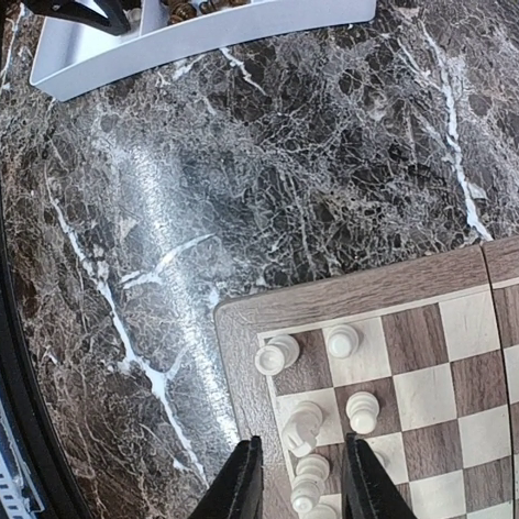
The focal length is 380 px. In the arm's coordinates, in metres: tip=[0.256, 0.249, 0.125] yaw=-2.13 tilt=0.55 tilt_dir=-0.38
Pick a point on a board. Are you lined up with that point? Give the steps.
Board: at (476, 363)
Where the gripper would land: (322, 385)
Offset right in the image ≈ 0.079 m
Offset up in the image ≈ 0.010 m
Image right, in the arm's axes = (cos(yaw), sin(yaw)) = (cos(-2.13), sin(-2.13)) = (-0.531, -0.848)
Image up, in the arm's axes = (-sin(yaw), cos(yaw)) = (0.848, -0.531)
Move = offset right · image right + offset up · image up = 0.079 · (-0.531, -0.848) + 0.010 · (0.848, -0.531) = (-0.033, -0.072) m
Target = tip + move = (0.256, 0.249) + (-0.033, -0.072) = (0.223, 0.177) m
Length of the move = √((-0.033)² + (-0.072)²) = 0.079 m
Lined up (within 0.02 m)? 0.079 ≥ 0.02, so no
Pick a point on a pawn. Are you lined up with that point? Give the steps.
Pawn: at (363, 406)
Where the gripper would land: (322, 385)
Offset right in the image ≈ 0.021 m
Offset up in the image ≈ -0.008 m
Image right, in the arm's axes = (cos(yaw), sin(yaw)) = (cos(-2.13), sin(-2.13)) = (-0.531, -0.848)
Image up, in the arm's axes = (-sin(yaw), cos(yaw)) = (0.848, -0.531)
Move = offset right · image right + offset up · image up = 0.021 · (-0.531, -0.848) + (-0.008) · (0.848, -0.531) = (-0.018, -0.014) m
Target = tip + move = (0.256, 0.249) + (-0.018, -0.014) = (0.238, 0.235) m
Length of the move = √((-0.018)² + (-0.014)²) = 0.023 m
Lined up (within 0.02 m)? 0.023 ≥ 0.02, so no
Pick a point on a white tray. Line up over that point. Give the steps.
White tray: at (133, 52)
Where the gripper would land: (322, 385)
Offset right in the image ≈ -0.126 m
Offset up in the image ≈ 0.211 m
Image right, in the arm's axes = (cos(yaw), sin(yaw)) = (cos(-2.13), sin(-2.13)) = (-0.531, -0.848)
Image up, in the arm's axes = (-sin(yaw), cos(yaw)) = (0.848, -0.531)
Move = offset right · image right + offset up · image up = -0.126 · (-0.531, -0.848) + 0.211 · (0.848, -0.531) = (0.246, -0.005) m
Target = tip + move = (0.256, 0.249) + (0.246, -0.005) = (0.502, 0.244) m
Length of the move = √(0.246² + (-0.005)²) = 0.246 m
Lined up before moving (within 0.02 m)? 0.246 ≥ 0.02, so no
